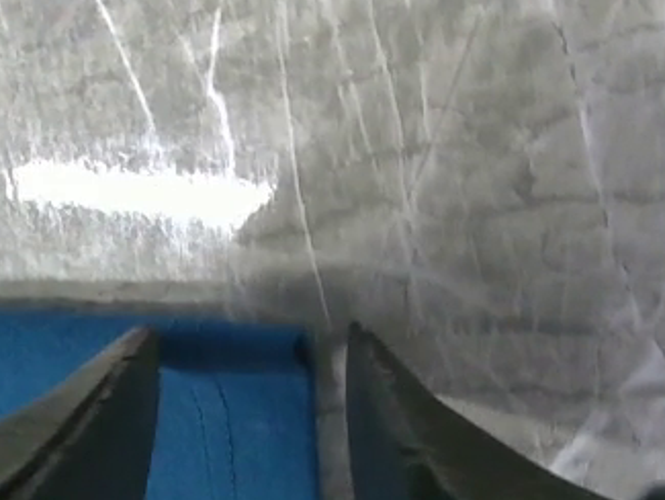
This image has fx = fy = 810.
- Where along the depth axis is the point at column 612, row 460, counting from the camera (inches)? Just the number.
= 5.7
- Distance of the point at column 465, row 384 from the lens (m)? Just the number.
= 0.148
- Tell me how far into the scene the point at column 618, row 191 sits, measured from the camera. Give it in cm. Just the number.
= 12.5
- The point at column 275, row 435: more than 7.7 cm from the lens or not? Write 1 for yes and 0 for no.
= 1
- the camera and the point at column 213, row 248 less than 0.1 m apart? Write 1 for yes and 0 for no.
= 0
